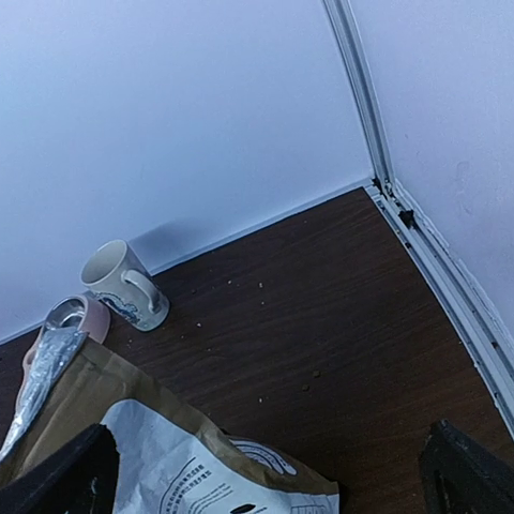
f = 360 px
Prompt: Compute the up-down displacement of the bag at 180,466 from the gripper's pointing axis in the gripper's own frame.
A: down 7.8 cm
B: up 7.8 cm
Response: A

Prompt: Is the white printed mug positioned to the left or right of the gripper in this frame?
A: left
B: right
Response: A

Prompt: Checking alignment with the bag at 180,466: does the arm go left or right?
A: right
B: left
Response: B

